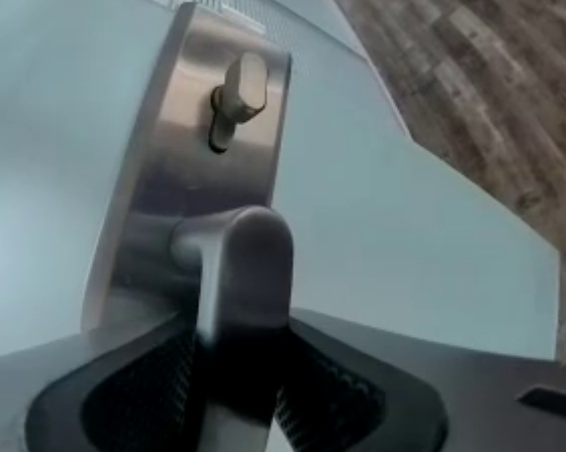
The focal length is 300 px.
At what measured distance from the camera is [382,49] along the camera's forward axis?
1400mm

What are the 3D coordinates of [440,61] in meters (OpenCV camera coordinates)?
(0.703, -0.665, 1.141)

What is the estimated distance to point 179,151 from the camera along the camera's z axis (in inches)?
4.69

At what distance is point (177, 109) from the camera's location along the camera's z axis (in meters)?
0.12

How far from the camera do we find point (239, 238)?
0.313 ft

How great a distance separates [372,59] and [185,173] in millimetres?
1660

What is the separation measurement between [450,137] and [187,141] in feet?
4.01

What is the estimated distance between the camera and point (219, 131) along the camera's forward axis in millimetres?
124

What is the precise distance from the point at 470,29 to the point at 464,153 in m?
0.54

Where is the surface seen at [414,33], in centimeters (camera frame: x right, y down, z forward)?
(67.1, -88.3, 125.1)

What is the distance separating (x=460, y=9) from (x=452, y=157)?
68.3 centimetres

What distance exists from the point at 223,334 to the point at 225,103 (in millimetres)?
91

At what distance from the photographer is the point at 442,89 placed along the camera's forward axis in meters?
1.13

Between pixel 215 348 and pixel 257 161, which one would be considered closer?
pixel 215 348

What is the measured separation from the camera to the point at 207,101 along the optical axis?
0.12m

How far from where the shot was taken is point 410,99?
4.102 ft

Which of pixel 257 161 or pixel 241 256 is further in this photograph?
pixel 257 161

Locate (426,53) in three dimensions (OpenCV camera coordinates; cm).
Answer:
(67.8, -73.9, 119.9)

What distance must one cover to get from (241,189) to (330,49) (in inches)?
52.17

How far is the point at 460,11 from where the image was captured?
1062mm
